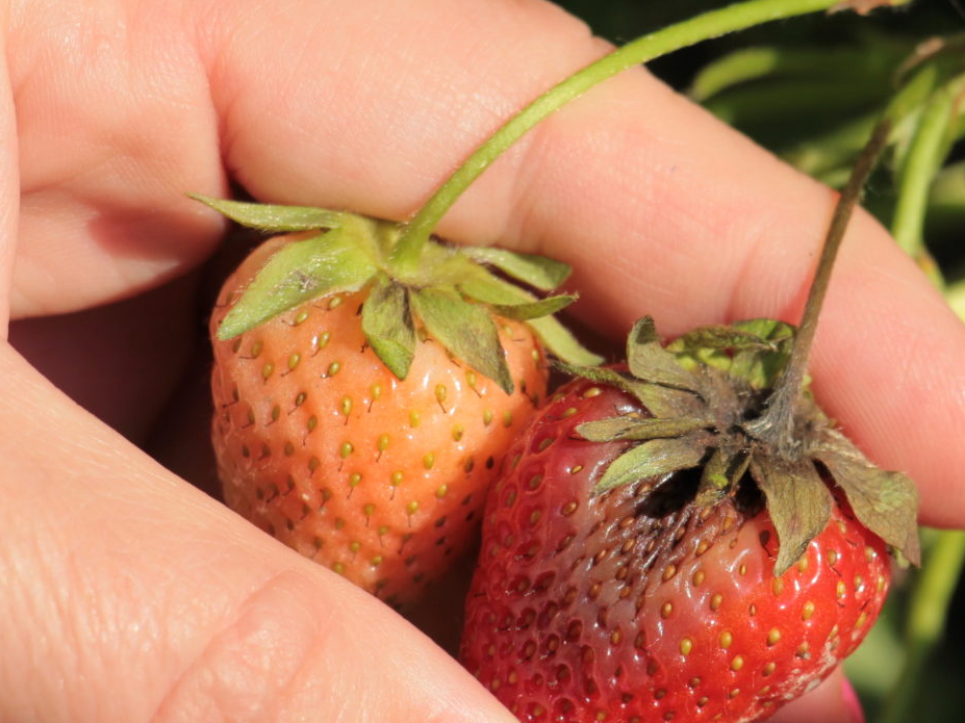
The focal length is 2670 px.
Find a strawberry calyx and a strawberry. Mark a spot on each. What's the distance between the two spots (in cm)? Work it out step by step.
Strawberry calyx: at (758, 415), depth ≈ 18.7 cm
Strawberry: at (679, 549), depth ≈ 18.4 cm
Gap in the image plane ≈ 1.1 cm
Depth gap = 18.7 − 18.4 = 0.3 cm
Straight-line distance = √(gap in the image plane² + depth gap²) = √(1.1² + 0.3²) = 1.1 cm
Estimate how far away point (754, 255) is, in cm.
21.0
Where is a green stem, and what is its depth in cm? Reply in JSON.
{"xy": [724, 24], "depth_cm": 18.6}
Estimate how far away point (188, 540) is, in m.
0.175
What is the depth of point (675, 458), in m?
0.184
